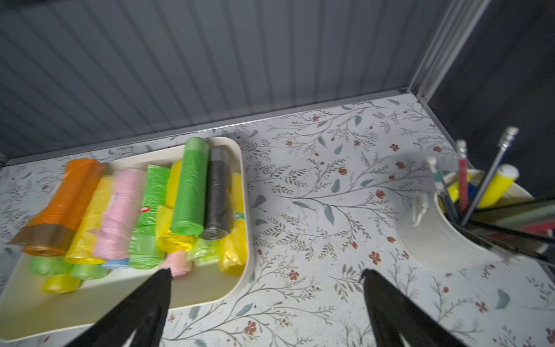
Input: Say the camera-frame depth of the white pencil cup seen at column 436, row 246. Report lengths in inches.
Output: Roughly 9.5 inches.
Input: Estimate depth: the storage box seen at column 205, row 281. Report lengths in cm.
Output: Roughly 30.0 centimeters.
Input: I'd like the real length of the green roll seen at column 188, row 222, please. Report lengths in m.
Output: Roughly 0.151 meters.
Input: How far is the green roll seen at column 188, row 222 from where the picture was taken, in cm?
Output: Roughly 25.0 centimeters.
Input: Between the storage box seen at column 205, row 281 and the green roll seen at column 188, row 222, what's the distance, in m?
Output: Roughly 0.110 meters.
